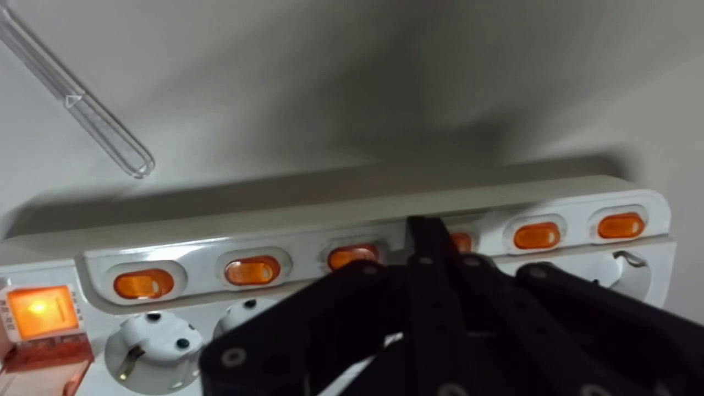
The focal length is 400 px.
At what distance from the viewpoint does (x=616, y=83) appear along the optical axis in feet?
0.679

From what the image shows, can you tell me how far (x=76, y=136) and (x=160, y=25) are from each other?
6.0cm

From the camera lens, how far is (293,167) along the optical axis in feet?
0.630

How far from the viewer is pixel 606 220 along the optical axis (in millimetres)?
180

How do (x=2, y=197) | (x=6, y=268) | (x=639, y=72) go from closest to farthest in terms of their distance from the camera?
1. (x=6, y=268)
2. (x=2, y=197)
3. (x=639, y=72)

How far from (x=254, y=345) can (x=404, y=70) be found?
0.142 m

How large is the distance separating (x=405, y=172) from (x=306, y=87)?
0.209 feet

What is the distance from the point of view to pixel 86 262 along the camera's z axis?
0.154m

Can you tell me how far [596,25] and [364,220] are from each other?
150mm

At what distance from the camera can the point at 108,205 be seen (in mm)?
183

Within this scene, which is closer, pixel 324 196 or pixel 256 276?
pixel 256 276

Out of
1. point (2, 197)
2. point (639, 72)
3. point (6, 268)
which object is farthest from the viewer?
point (639, 72)

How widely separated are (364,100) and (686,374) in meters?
0.147

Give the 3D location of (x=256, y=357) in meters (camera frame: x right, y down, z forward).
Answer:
(-0.021, 0.033, 0.085)

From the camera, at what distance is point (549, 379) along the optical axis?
7.5 cm

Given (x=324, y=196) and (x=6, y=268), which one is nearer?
(x=6, y=268)

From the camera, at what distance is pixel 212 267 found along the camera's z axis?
160mm

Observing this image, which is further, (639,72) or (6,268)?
(639,72)

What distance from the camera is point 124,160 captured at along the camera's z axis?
7.03 inches

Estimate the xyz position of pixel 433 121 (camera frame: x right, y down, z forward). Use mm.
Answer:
(39, -38, 197)

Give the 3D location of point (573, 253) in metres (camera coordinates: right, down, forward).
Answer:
(0.098, 0.024, 0.180)

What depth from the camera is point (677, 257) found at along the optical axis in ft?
0.809

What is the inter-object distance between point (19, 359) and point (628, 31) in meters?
0.307
